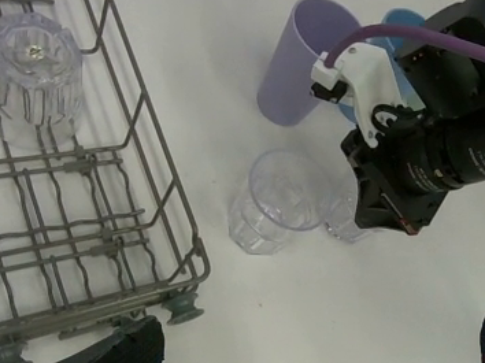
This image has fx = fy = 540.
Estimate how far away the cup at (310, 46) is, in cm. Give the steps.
Physical span ≈ 14.2 cm
Opposite edges: (270, 120), (334, 2)
Span in the image = √((334 − 270)² + (120 − 2)²) = 134 px
Depth = focal length × physical span / span in the image = 540 × 14.2 / 134 = 57.2 cm
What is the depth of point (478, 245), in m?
0.71
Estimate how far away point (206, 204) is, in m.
0.54
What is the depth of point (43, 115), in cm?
44.6
